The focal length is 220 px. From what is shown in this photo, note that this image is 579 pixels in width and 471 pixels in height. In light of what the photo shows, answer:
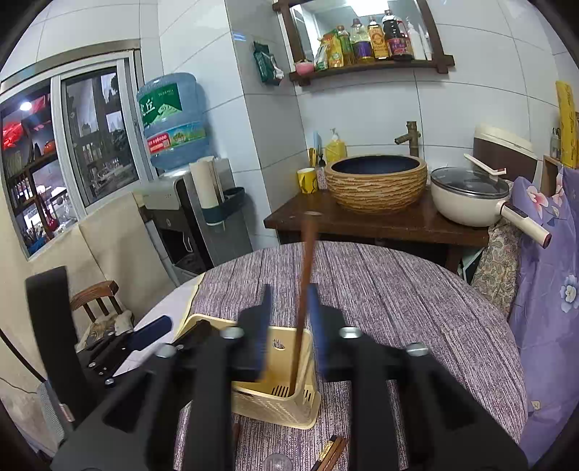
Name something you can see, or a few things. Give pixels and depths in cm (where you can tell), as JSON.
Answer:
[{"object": "brown chopstick", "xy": [306, 283]}, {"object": "holder", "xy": [279, 406], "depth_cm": 14.9}]

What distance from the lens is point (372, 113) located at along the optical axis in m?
0.847

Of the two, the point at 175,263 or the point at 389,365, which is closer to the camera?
the point at 389,365

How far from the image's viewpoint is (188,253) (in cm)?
95.9

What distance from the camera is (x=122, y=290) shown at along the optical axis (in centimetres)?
76.6

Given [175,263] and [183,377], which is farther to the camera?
[175,263]

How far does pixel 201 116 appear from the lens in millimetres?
762

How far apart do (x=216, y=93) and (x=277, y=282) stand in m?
0.752

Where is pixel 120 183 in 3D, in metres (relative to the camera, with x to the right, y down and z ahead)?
(-0.783, -0.232, 0.786)

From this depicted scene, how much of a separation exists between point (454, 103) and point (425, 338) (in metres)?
0.934

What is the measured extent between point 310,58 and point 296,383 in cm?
119.8

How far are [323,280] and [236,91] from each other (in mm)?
715

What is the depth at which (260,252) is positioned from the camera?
24.38 inches

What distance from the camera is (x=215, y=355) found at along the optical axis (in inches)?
2.49

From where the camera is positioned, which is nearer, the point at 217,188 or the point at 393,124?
the point at 217,188

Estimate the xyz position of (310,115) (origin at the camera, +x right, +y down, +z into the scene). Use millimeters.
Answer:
(99, -590, 992)

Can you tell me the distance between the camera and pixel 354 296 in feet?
1.338

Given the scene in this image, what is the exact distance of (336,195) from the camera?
0.727 meters
